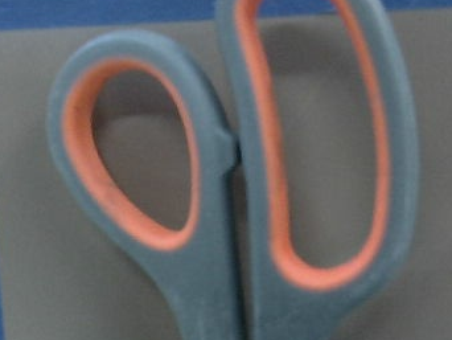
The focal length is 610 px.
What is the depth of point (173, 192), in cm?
14.5
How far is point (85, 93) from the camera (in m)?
0.138
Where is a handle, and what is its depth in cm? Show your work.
Position in the image: (301, 299)
Edges: (249, 200), (415, 183)
Size in the image = sqrt((415 - 249)^2 + (200 - 183)^2) = 167 px
Physical size ≈ 3.7 cm
Depth = focal length * physical size / size in the image = 610 * 3.7 / 167 = 13.5 cm
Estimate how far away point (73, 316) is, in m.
0.154
